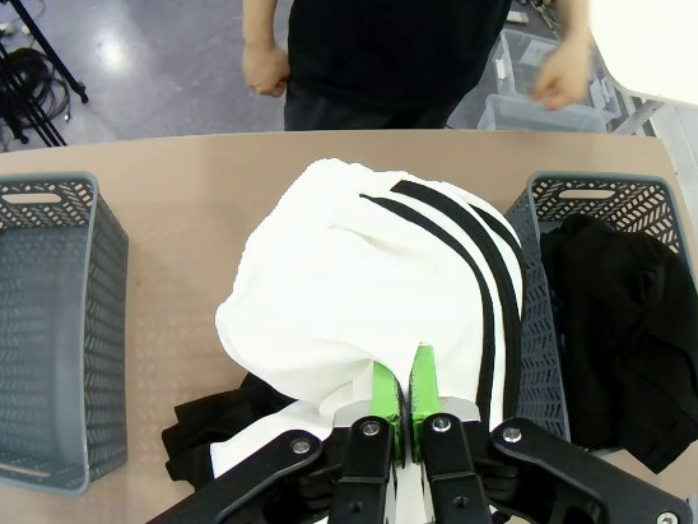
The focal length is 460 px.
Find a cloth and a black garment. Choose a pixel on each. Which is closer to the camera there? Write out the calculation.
Cloth: pixel (310, 112), depth: about 76.8 cm
Black garment: pixel (643, 380), depth: about 36.7 cm
Depths: 36.7 < 76.8
Answer: black garment
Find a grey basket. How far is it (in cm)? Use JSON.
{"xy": [55, 240], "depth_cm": 45.9}
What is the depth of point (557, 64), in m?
0.590
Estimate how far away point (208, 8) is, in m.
1.708
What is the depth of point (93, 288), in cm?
36.3
